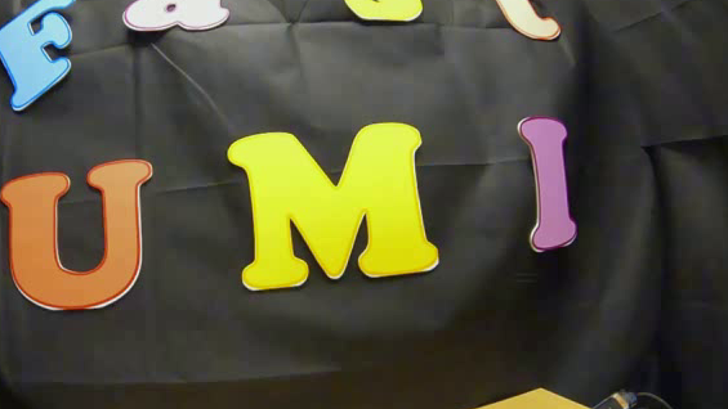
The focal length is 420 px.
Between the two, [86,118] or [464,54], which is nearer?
[86,118]

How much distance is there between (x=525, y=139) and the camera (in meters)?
0.765

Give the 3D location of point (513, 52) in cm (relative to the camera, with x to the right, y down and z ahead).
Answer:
(35.1, -37.7, 81.1)

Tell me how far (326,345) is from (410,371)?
17.5 centimetres

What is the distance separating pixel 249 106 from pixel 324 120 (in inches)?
5.14

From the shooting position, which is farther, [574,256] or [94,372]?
[574,256]

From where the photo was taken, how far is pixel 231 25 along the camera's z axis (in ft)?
2.302

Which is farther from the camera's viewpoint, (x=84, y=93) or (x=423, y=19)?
(x=423, y=19)

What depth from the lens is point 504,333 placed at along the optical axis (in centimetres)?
75.9

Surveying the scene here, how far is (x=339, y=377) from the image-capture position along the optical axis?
2.146 feet

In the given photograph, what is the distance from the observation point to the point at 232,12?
70.9 cm

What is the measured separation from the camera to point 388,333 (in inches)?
26.59

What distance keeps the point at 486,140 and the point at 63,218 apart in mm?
774

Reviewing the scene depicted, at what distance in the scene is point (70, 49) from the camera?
0.614 m

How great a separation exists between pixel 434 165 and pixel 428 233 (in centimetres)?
13.5

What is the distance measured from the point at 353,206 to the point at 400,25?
17.48 inches

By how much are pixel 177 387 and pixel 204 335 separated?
0.390ft

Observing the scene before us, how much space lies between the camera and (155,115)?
0.638m

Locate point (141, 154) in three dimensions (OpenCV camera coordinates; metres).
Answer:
(-0.367, -0.107, 0.621)

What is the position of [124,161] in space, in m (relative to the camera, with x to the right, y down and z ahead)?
(-0.394, -0.096, 0.609)

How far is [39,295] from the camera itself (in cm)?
52.8
